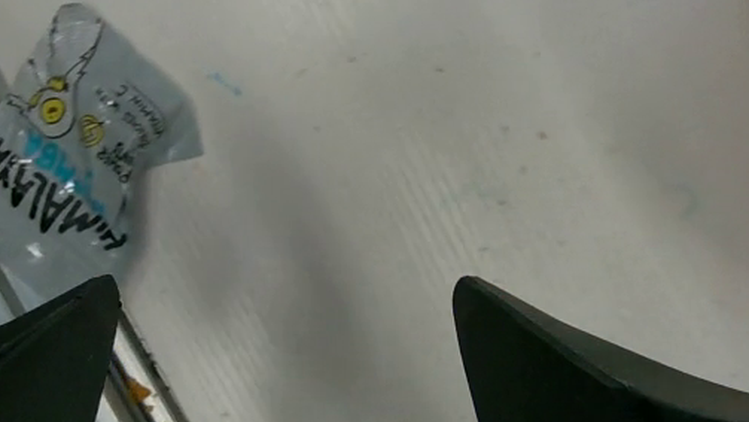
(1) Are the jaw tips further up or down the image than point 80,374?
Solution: Up
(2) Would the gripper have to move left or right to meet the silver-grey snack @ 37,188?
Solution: Left
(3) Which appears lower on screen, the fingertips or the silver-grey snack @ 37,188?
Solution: The fingertips
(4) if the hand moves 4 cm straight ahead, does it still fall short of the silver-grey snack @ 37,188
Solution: Yes
